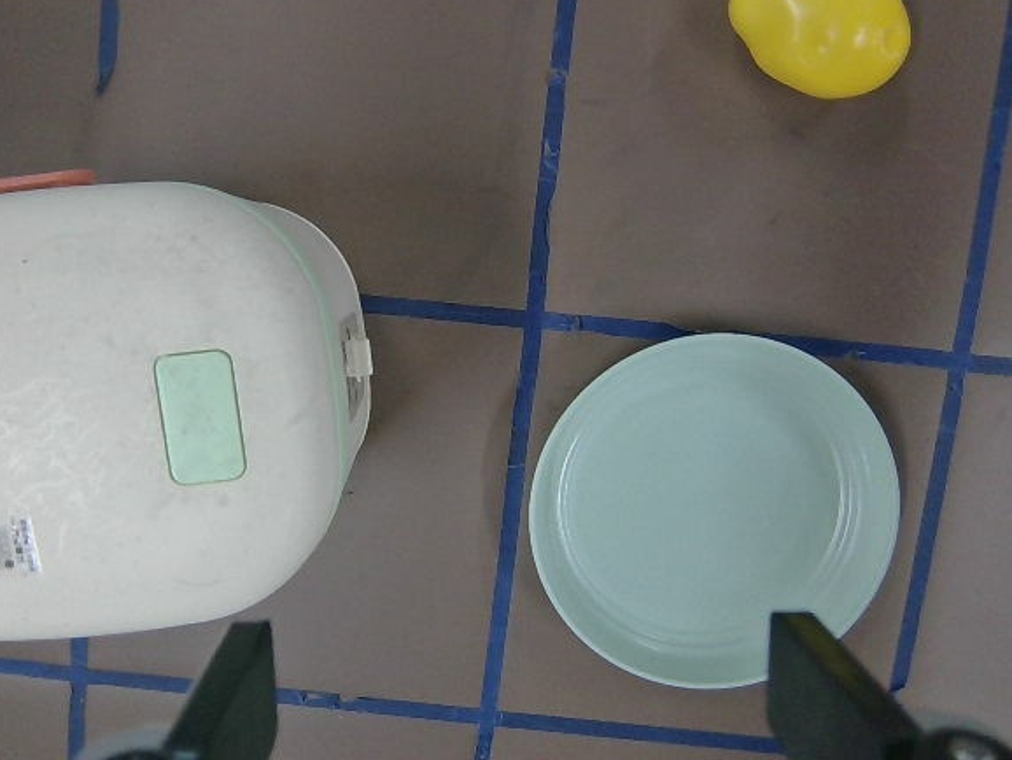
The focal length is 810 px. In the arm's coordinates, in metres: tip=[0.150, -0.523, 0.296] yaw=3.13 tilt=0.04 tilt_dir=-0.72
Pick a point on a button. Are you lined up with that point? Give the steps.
Button: pixel (196, 391)
Spot straight below the gripper: (493, 405)
Gap right in the picture ≈ -0.101 m
Gap up in the picture ≈ 0.036 m
Picture right, in the arm's axes = (cos(yaw), sin(yaw)) = (cos(3.13), sin(3.13)) = (-1.000, 0.012)
Picture up, in the arm's axes = (-sin(yaw), cos(yaw)) = (-0.012, -1.000)
Move = gap right × picture right + gap up × picture up = -0.101 × (-1.000, 0.012) + 0.036 × (-0.012, -1.000) = (0.101, -0.037) m
Goal = tip + move = (0.150, -0.523) + (0.101, -0.037) = (0.251, -0.560) m
Distance to move = √(0.101² + (-0.037)²) = 0.108 m
Lined up (within 0.02 m)? 0.108 ≥ 0.02, so no
